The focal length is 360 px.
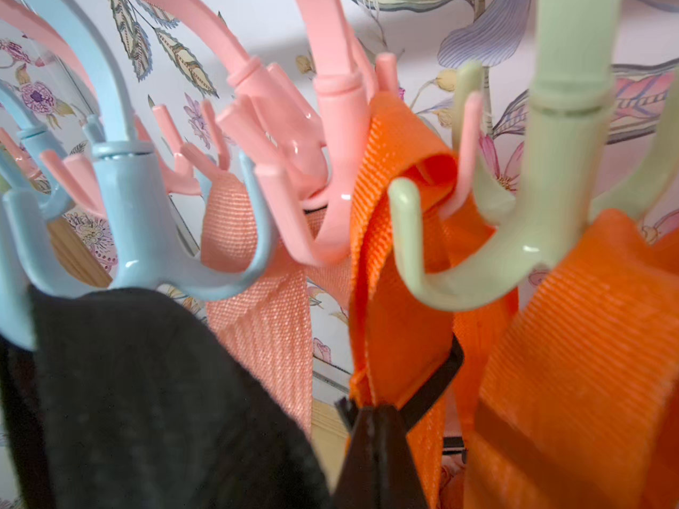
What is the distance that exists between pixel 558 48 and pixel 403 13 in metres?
0.24

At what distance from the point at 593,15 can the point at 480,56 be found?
22.0 centimetres

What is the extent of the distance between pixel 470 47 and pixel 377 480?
0.26 metres

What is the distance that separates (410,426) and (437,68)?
9.69 inches

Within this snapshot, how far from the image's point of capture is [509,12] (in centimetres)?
21.3

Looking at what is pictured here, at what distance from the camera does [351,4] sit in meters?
0.27

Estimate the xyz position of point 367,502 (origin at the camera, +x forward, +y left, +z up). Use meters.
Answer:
(0.068, -0.006, -0.042)

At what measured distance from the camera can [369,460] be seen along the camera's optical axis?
0.254 ft

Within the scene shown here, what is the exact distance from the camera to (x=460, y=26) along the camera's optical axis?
23.4cm

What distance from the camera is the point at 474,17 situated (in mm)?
226

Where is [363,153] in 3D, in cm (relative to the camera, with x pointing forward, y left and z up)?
(8.6, -0.6, 2.4)

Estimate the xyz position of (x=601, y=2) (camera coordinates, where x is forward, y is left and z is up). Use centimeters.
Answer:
(4.9, -4.1, 3.7)

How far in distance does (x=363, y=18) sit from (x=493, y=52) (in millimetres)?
107

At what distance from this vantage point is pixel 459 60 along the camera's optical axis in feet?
0.81

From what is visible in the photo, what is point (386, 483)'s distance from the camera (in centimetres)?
7.1

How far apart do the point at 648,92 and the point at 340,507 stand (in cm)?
26.1

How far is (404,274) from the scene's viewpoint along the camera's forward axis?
3.15 inches

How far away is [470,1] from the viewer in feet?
0.73
